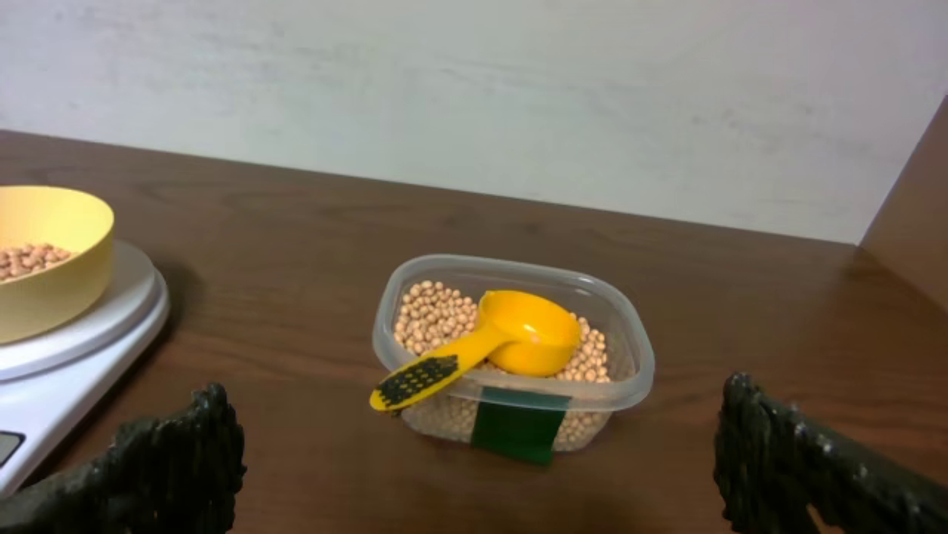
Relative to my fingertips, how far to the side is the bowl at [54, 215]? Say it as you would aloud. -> left: twenty-seven centimetres
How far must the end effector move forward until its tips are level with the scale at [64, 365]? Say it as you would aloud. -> fifteen centimetres
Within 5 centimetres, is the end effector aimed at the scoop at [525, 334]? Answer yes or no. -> no
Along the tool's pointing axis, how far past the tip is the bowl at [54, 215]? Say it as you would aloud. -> twenty-two centimetres
